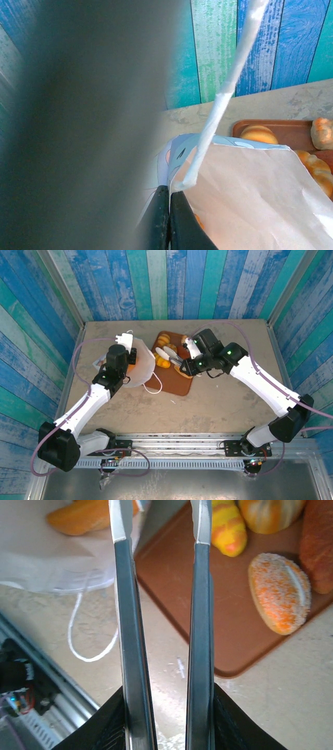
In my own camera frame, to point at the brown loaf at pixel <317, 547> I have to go up.
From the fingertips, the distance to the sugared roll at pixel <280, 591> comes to 8.4 in.
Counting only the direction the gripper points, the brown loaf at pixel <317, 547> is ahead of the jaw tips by 7.7 in.
